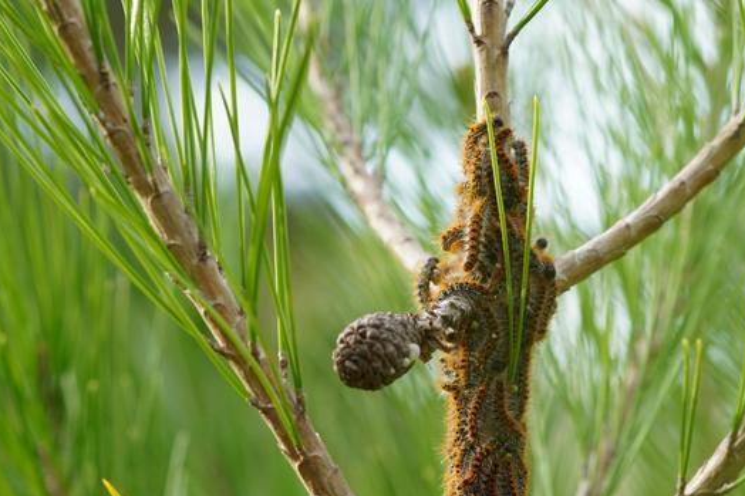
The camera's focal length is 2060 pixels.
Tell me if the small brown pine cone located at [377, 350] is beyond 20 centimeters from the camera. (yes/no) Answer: yes
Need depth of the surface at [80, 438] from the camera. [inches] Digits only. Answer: 27.1
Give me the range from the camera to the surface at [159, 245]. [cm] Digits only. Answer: 49.2
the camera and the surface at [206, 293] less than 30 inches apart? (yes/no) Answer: yes
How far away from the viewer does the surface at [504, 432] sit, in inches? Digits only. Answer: 21.2
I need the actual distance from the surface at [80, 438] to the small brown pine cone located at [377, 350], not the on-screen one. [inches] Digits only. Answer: 9.2
